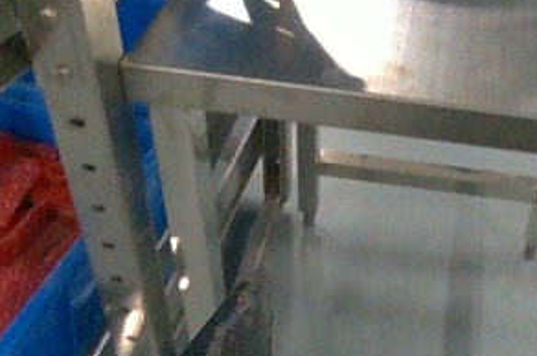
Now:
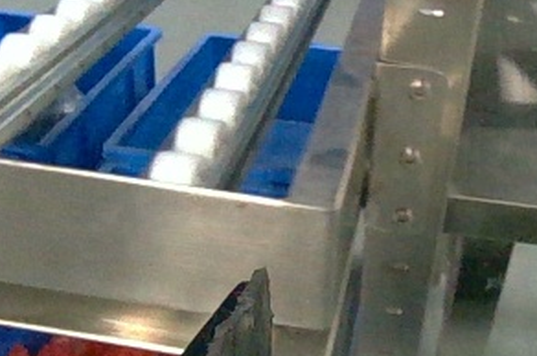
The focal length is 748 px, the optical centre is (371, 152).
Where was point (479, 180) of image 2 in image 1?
[153, 53]
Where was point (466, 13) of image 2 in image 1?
out of view
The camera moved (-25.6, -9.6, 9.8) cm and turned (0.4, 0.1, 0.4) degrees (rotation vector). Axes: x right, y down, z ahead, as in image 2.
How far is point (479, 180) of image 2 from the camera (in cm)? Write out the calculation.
In image 1: (153, 53)
Lens distortion: small
Corrected for the turn = (153, 53) rotated by (-0.4, -0.1, -0.4) degrees = (151, 60)
Shift in x = 151 - 479 = -328 px
Pixels from centre = 151 - 371 = -220 px
Depth = (focal length * move right - pixels from centre * move ahead) / shift = (748 * (-25.6) - (-220) * 9.8) / (-328) = (-19148.8 - (-2156)) / (-328) = -16992.8 / (-328) = 51.8 cm
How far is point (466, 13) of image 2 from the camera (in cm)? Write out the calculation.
In image 1: out of view, so can't triangulate
Depth ≈ 37.8 cm
